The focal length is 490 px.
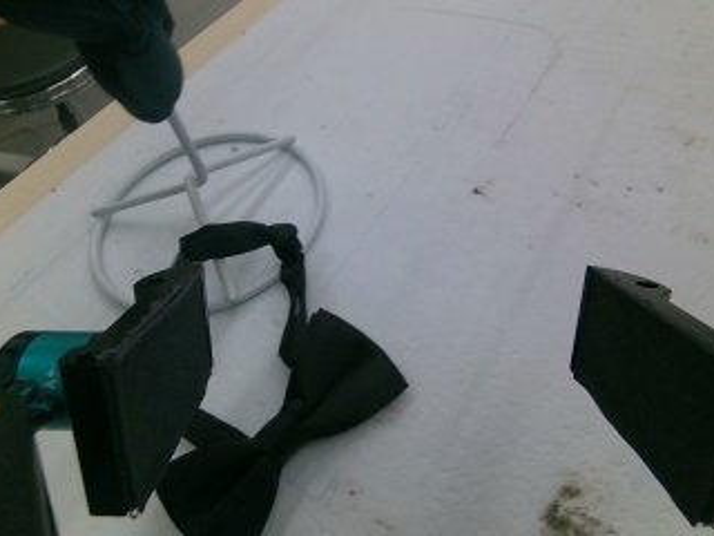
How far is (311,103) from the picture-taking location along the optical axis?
32.6cm

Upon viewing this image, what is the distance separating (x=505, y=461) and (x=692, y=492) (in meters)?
0.11

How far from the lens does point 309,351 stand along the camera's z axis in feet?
0.63

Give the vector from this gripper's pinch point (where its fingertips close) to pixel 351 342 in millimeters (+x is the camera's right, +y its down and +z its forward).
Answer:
(-9, 23, 84)

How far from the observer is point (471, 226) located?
246 millimetres

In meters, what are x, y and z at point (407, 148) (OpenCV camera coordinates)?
(0.029, -0.071, 0.287)

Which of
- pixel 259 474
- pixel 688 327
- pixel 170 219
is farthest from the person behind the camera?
pixel 170 219

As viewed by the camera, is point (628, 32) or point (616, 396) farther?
point (628, 32)

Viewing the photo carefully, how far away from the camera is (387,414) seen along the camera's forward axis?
0.640ft

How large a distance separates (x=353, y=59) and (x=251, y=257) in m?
0.18

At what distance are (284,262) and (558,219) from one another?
0.14 metres

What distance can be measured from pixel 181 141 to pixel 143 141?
4.55 inches

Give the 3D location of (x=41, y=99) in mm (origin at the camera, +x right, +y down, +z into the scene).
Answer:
(-595, -318, 890)

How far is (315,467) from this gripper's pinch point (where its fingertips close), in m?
0.10

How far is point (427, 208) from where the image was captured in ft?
0.84

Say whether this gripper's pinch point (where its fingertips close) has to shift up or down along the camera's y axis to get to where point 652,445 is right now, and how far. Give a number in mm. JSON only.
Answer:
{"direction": "down", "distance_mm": 22}

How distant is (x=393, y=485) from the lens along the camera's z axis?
0.588ft

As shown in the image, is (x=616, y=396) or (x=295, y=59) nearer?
(x=616, y=396)

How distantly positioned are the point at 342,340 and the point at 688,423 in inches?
5.35

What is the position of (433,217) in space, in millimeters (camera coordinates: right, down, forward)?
(40, -26, 253)

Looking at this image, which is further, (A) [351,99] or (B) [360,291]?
(A) [351,99]

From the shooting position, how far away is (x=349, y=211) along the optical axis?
264 mm

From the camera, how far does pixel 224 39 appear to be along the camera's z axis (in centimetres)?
41.2

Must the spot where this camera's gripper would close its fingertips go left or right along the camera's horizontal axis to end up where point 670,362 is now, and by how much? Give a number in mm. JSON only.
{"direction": "right", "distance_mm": 42}

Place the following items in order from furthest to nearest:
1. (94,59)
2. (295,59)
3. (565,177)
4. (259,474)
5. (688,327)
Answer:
(295,59)
(565,177)
(259,474)
(94,59)
(688,327)

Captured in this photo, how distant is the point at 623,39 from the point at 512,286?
0.22 metres

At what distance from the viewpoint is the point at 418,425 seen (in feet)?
0.63
